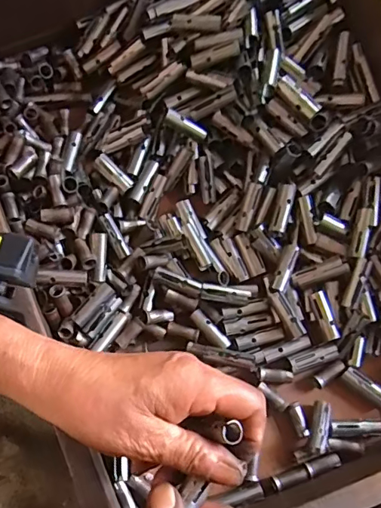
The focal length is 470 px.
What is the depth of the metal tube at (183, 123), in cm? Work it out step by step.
Edges: (165, 114), (206, 138)
Physical size ≈ 3.7 cm
Apparent size = √((206 - 165)² + (138 - 114)²) = 48 px
Depth = focal length × physical size / apparent size = 470 × 3.7 / 48 = 36.2 cm
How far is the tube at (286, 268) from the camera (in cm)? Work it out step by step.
Edges: (294, 243), (277, 292)
Physical size ≈ 3.9 cm
Apparent size = √((294 - 277)² + (292 - 243)²) = 52 px
Depth = focal length × physical size / apparent size = 470 × 3.9 / 52 = 35.2 cm
